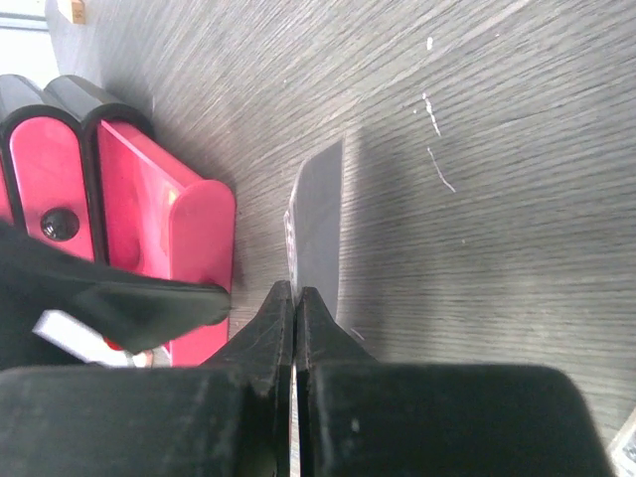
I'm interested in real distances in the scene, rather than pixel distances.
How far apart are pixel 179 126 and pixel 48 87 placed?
23.2cm

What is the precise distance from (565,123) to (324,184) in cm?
8.0

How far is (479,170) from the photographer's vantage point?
0.493ft

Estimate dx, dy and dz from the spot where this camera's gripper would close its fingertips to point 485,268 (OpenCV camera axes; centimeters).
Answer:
(6.8, -0.9, 0.7)

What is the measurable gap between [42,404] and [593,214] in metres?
0.138

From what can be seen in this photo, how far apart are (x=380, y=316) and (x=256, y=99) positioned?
144 millimetres

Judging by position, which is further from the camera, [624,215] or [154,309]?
[154,309]

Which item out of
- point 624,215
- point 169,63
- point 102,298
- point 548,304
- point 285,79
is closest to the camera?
point 624,215

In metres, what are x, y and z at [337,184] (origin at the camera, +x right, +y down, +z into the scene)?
(0.008, -0.022, 0.177)

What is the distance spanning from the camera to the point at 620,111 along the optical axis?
11.5 cm

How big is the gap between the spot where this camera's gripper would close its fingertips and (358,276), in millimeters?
69

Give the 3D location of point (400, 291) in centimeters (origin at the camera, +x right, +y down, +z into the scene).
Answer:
(3.7, 2.4, 19.1)

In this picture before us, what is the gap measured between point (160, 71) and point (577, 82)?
331 mm

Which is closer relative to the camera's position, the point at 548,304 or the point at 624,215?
the point at 624,215

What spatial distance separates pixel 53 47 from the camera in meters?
0.720

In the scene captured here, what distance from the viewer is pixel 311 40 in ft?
0.673

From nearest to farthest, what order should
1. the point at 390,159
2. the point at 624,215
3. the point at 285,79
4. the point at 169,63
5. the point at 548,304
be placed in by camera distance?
1. the point at 624,215
2. the point at 548,304
3. the point at 390,159
4. the point at 285,79
5. the point at 169,63

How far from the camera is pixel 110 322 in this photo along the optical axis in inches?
8.36

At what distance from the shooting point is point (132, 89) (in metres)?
0.428

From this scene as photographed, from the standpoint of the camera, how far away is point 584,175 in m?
0.125

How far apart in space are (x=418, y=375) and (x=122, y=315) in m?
0.206

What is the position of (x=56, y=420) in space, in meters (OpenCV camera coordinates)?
(-0.019, 0.013, 0.030)

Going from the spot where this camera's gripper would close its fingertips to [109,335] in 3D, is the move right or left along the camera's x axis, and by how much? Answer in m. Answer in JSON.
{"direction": "left", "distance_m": 0.100}

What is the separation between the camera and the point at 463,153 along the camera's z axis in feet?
0.505

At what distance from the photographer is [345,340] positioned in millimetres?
94

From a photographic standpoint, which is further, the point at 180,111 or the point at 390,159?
the point at 180,111

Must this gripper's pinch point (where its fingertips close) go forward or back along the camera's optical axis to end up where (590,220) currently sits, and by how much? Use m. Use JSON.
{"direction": "back", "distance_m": 0.023}
